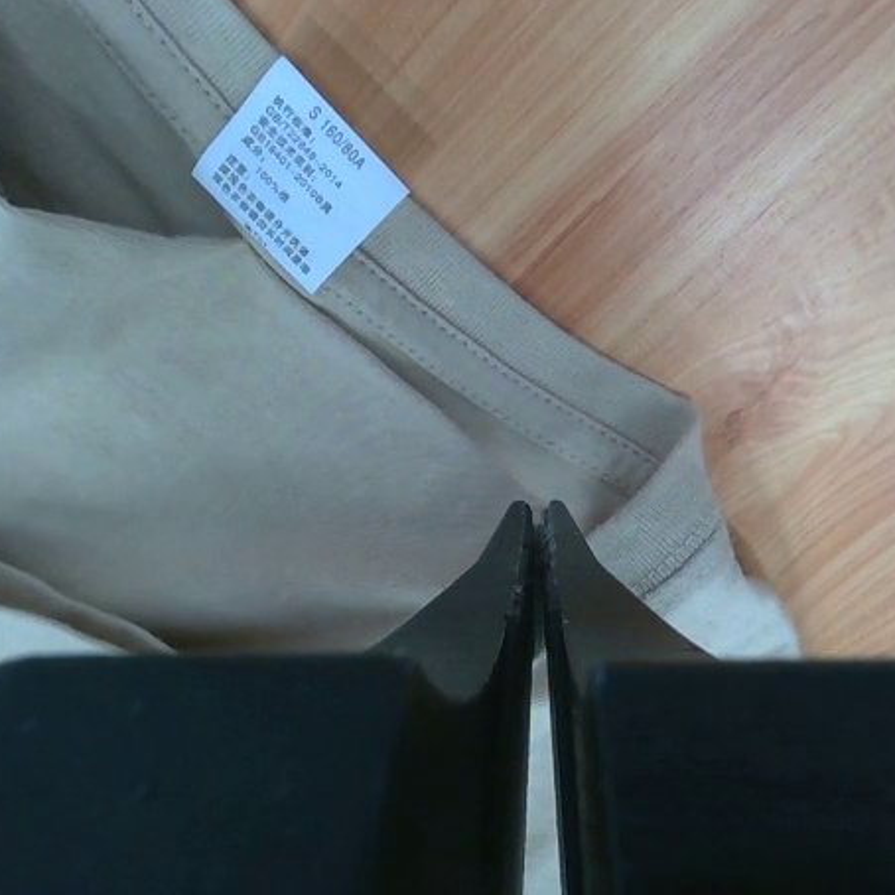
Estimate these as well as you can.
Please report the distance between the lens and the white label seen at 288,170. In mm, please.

141 millimeters.

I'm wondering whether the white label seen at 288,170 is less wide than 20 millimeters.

No.

